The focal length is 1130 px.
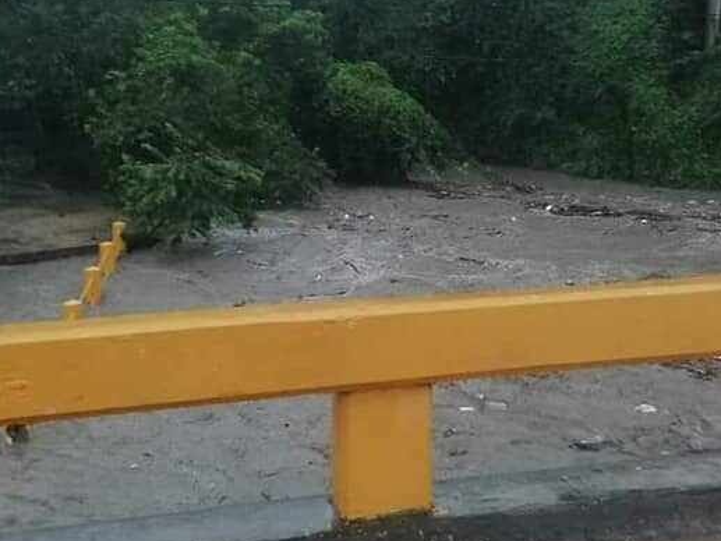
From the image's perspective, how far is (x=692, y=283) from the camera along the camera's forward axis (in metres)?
3.67

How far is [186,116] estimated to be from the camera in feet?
60.6

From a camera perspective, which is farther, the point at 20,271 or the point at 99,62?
the point at 99,62

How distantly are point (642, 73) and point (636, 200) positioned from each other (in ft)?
21.5

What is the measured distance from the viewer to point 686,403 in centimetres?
865

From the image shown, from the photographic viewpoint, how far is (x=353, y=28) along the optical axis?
104 feet

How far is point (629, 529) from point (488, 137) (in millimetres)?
29277

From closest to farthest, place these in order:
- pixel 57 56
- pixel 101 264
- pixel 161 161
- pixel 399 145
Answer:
pixel 101 264
pixel 161 161
pixel 57 56
pixel 399 145

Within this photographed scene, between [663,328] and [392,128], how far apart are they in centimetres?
2286

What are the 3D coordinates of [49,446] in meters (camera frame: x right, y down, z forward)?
(-2.15, 1.21, 7.94)

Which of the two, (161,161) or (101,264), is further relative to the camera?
(161,161)

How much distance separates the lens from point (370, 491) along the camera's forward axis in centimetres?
347

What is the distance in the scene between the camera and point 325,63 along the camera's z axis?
26.3 m

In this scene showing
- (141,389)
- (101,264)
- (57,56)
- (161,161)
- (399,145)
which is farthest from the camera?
(399,145)

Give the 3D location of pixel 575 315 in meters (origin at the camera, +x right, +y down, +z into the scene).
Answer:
(0.66, 0.14, 3.48)

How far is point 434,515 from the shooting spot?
11.6ft

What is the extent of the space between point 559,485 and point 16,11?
2101cm

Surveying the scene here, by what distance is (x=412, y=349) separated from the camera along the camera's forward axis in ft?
11.0

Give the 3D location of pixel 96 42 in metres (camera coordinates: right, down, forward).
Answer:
(-5.32, -4.61, 22.65)

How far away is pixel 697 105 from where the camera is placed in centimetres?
2674

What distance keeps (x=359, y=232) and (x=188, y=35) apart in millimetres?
4715

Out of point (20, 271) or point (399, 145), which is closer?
point (20, 271)

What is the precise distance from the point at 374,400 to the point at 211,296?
10.8 meters
